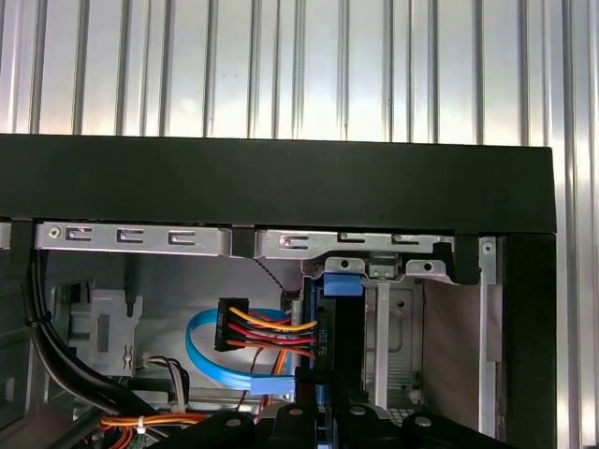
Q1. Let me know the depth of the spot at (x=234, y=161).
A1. About 5.9 inches.

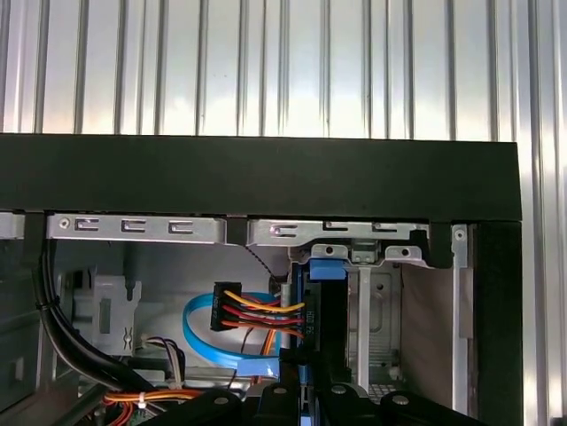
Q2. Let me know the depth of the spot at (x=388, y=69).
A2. About 13.2 inches.

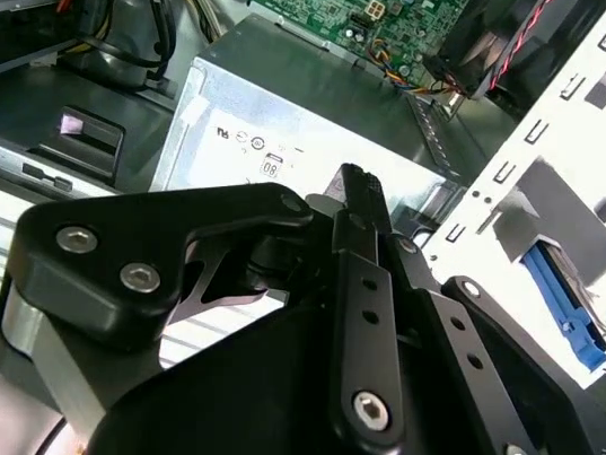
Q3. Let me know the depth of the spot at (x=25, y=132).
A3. About 9.5 inches.

